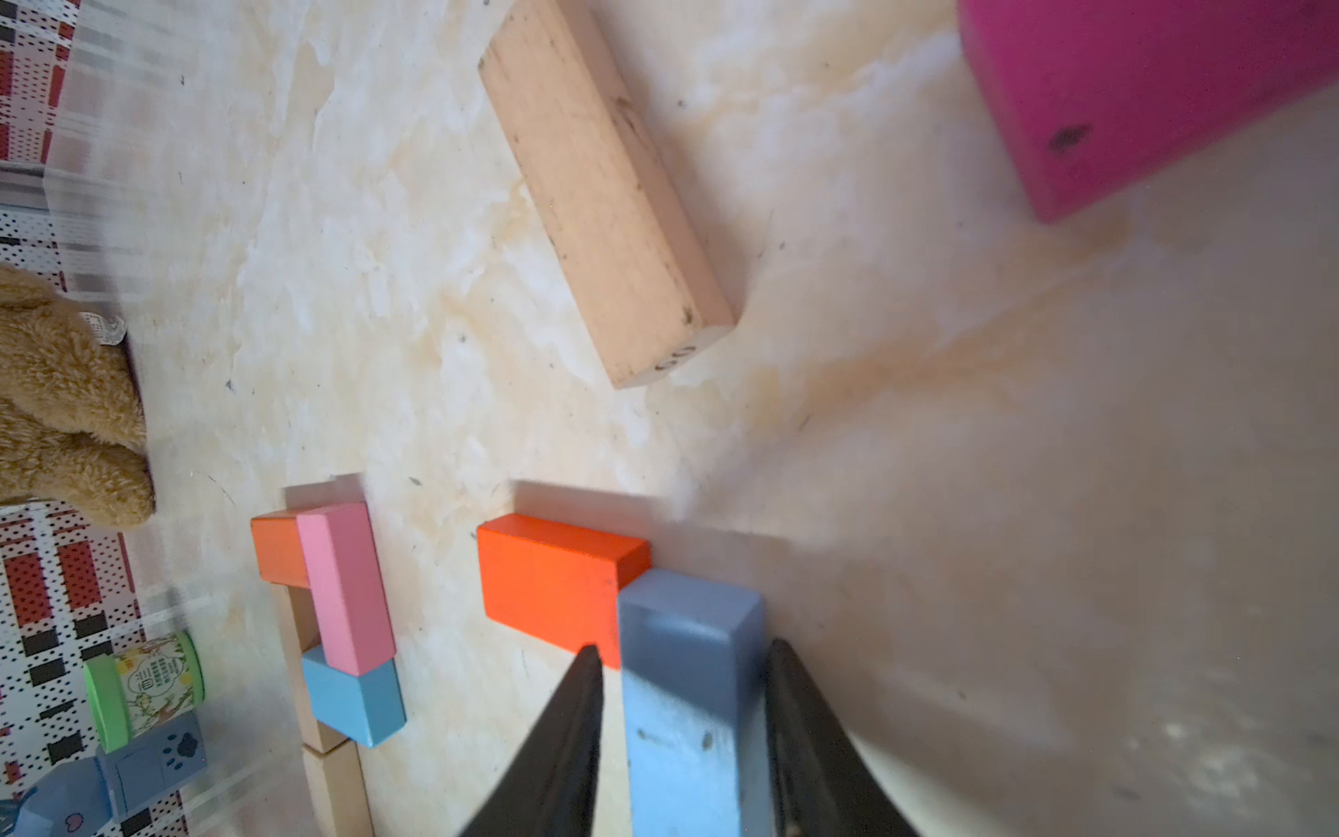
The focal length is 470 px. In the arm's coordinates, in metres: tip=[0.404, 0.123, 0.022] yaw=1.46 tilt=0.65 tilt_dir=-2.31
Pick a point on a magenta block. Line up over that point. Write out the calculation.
Magenta block: at (341, 568)
Going straight down, the gripper lands at: (676, 679)
Gap right in the image ≈ -0.150 m
Gap up in the image ≈ -0.014 m (as if seen from straight overhead; perspective puts the point's pixel above the landing spot)
Image right, in the arm's axes = (cos(yaw), sin(yaw)) = (cos(1.46), sin(1.46)) = (0.111, 0.994)
Image up, in the arm's axes = (-sin(yaw), cos(yaw)) = (-0.994, 0.111)
Move = gap right × image right + gap up × image up = -0.150 × (0.111, 0.994) + (-0.014) × (-0.994, 0.111) = (-0.003, -0.151) m
Target = tip + move = (0.404, 0.123) + (-0.003, -0.151) = (0.401, -0.028) m
Distance to move = √((-0.003)² + (-0.151)²) = 0.151 m
Lined up to begin with (within 0.02 m)? 0.151 ≥ 0.02, so no
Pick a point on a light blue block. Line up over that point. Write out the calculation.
Light blue block: at (690, 623)
Going straight down, the gripper lands at: (676, 679)
Gap right in the image ≈ 0.005 m
Gap up in the image ≈ 0.015 m
Image right, in the arm's axes = (cos(yaw), sin(yaw)) = (cos(1.46), sin(1.46)) = (0.111, 0.994)
Image up, in the arm's axes = (-sin(yaw), cos(yaw)) = (-0.994, 0.111)
Move = gap right × image right + gap up × image up = 0.005 × (0.111, 0.994) + 0.015 × (-0.994, 0.111) = (-0.014, 0.007) m
Target = tip + move = (0.404, 0.123) + (-0.014, 0.007) = (0.390, 0.130) m
Distance to move = √((-0.014)² + 0.007²) = 0.016 m
Lined up to begin with (within 0.02 m)? 0.016 < 0.02, so yes
